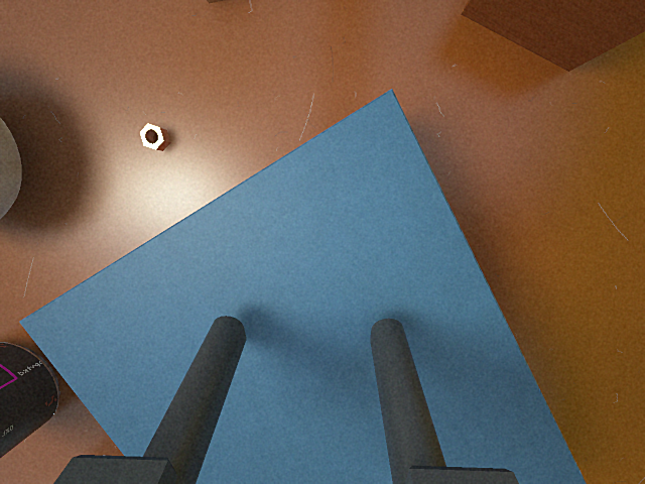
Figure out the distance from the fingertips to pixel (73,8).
About 0.223 m straight-line.
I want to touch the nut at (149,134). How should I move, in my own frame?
That's 0.099 m left, 0.071 m up and 0.083 m forward.
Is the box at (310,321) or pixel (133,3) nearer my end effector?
The box at (310,321) is the nearer one.
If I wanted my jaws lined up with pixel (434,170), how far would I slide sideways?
Just about 0.070 m right.
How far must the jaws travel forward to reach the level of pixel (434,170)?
Still 0.073 m.
